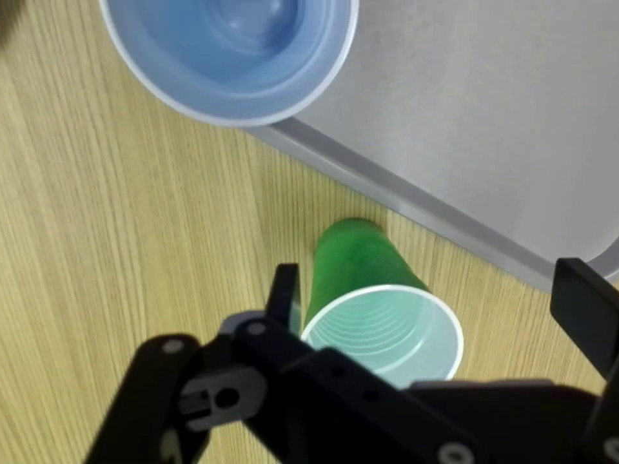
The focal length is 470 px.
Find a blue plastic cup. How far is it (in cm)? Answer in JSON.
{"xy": [238, 60], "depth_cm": 27.3}
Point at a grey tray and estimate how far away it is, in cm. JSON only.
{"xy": [532, 120], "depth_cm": 32.8}
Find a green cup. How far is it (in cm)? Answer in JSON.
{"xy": [375, 316], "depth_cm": 34.2}
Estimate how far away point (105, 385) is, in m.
0.396
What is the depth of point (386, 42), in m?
0.295
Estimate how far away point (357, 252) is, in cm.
29.1
